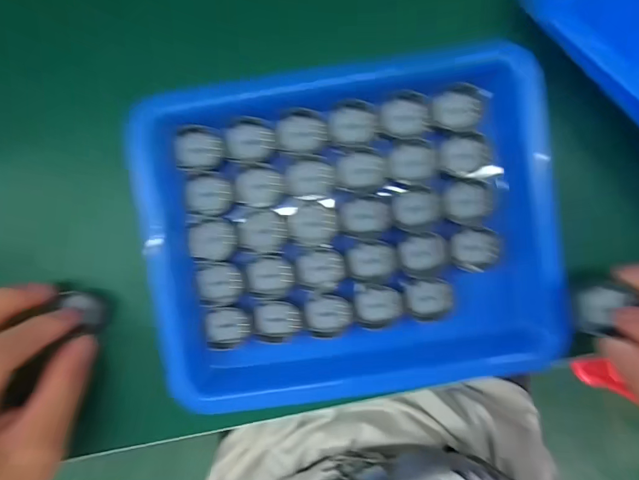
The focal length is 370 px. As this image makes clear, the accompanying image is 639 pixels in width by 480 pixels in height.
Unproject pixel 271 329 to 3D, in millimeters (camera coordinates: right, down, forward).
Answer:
(-28, 52, 221)

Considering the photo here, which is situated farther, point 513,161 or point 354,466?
point 354,466

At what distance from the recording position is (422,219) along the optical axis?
0.703ft

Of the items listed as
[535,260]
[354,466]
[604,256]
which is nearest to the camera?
[535,260]

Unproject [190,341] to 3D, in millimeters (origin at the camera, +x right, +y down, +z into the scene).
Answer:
(-72, 57, 217)

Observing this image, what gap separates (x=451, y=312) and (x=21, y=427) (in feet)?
0.776

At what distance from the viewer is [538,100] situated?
189mm

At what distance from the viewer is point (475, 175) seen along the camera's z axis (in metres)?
0.206

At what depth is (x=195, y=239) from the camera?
22.1cm

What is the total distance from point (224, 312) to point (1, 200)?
0.614 feet

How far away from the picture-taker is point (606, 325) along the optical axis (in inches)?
6.48

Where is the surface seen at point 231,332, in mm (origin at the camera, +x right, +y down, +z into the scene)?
(-51, 54, 222)

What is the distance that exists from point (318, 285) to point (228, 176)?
0.081 m

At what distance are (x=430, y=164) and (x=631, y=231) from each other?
136 millimetres

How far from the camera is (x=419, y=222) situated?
0.215 metres

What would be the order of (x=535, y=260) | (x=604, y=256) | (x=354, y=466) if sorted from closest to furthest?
(x=535, y=260) → (x=604, y=256) → (x=354, y=466)

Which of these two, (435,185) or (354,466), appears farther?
(354,466)

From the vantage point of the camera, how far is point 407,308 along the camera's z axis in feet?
0.709

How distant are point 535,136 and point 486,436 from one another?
0.257m

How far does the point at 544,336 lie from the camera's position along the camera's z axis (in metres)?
0.199

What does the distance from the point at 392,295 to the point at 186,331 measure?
0.391ft

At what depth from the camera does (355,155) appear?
213mm
